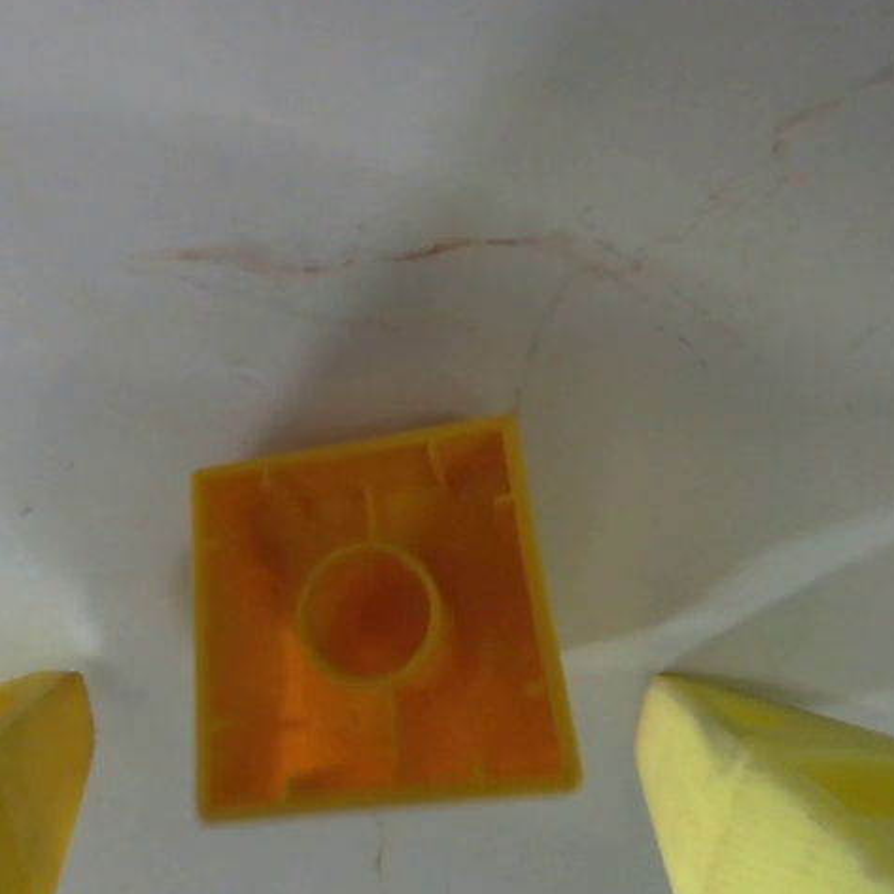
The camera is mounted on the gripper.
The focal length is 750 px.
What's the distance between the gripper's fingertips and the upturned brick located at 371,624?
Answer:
0.024 m
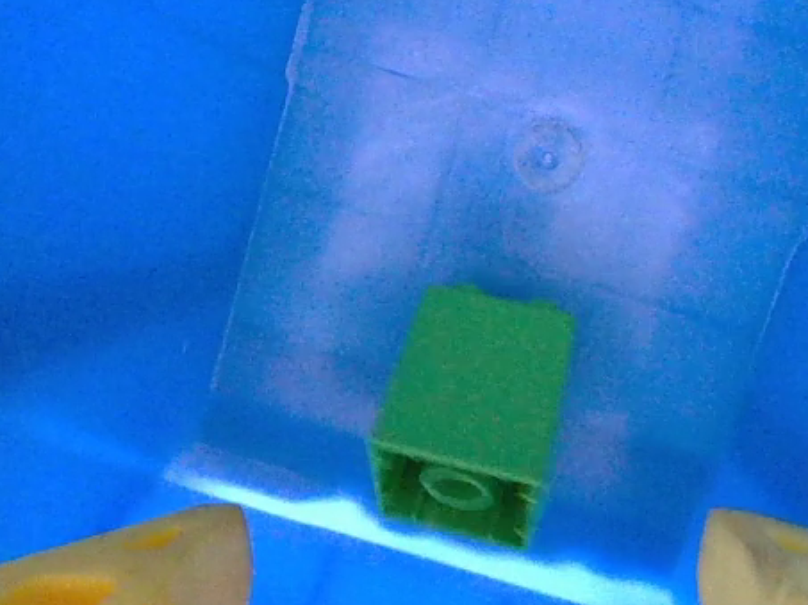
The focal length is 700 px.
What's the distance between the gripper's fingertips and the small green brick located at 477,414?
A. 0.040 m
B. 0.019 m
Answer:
A
